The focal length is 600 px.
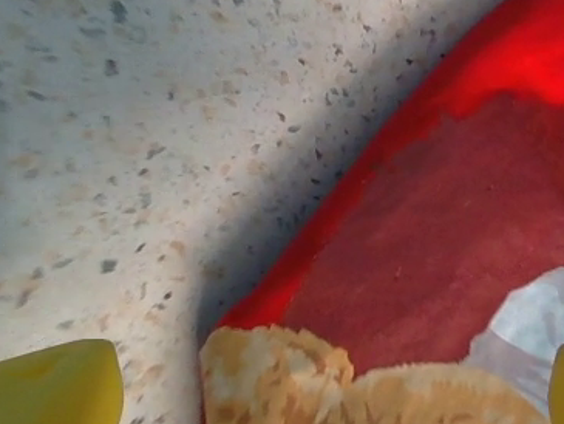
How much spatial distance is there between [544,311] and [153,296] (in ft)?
0.29

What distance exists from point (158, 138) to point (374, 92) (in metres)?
0.06

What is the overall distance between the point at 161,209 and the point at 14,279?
0.100 feet

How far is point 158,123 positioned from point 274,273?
4.1 cm

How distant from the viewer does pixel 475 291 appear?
13.7 cm

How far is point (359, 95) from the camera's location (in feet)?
0.50

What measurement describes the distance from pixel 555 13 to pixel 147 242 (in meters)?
0.13

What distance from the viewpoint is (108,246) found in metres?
0.13

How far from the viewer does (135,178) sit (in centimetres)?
12.7

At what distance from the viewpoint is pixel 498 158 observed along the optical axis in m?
0.15

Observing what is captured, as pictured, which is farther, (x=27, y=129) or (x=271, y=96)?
(x=271, y=96)

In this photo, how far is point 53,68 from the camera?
0.12 meters

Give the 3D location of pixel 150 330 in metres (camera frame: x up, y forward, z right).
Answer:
(-0.024, 0.131, -0.027)

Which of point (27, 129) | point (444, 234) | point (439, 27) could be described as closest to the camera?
point (27, 129)

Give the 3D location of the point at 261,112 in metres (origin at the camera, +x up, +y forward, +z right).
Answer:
(0.023, 0.140, -0.005)

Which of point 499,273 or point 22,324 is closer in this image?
point 22,324

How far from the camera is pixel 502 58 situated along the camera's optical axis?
0.16 metres

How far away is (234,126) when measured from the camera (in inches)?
5.40

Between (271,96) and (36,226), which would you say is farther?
(271,96)

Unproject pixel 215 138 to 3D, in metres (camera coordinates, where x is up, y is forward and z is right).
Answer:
(0.017, 0.135, -0.015)

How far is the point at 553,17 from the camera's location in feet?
0.55

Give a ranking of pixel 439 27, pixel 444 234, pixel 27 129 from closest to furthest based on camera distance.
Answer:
1. pixel 27 129
2. pixel 444 234
3. pixel 439 27

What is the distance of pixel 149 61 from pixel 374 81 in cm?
6.0
